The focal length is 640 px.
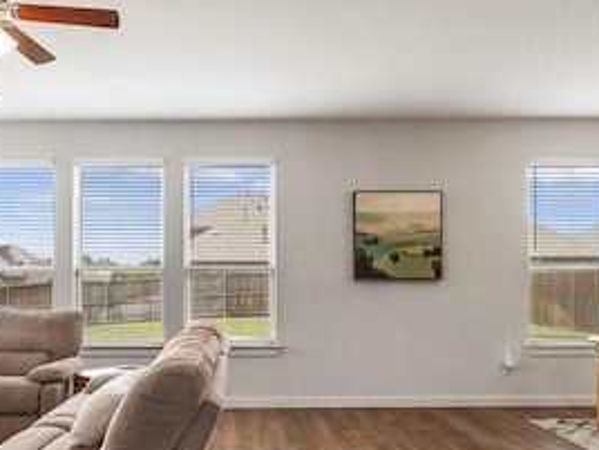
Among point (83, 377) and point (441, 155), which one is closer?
point (83, 377)

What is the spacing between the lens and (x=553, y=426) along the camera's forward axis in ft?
17.2

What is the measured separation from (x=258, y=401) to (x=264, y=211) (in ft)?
5.87

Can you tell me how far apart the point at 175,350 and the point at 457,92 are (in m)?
3.90

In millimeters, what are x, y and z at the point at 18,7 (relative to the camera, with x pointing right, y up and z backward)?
(-1249, 951, -2808)

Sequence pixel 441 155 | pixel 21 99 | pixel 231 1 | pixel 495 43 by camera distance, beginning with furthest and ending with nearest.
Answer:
1. pixel 441 155
2. pixel 21 99
3. pixel 495 43
4. pixel 231 1

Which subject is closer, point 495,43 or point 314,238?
point 495,43

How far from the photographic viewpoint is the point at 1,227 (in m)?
5.86

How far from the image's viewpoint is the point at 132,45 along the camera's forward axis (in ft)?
13.6

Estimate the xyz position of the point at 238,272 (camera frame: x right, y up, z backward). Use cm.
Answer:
(-60, -46, -600)

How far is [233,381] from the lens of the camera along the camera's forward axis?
5.89 m

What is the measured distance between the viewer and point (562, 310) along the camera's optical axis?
248 inches

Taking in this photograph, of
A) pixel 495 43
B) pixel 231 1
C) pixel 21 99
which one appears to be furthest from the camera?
pixel 21 99

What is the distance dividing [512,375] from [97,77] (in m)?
4.52

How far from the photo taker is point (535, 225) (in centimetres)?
634

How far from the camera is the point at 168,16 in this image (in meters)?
3.73

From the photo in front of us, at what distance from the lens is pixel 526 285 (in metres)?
6.22

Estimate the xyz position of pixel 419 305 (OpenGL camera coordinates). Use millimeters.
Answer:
(1094, -776, -6099)

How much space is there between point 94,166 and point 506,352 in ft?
13.9

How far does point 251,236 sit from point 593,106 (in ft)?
10.5

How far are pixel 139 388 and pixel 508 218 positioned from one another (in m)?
5.09

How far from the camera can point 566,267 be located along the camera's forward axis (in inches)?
249

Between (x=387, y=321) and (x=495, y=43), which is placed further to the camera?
(x=387, y=321)
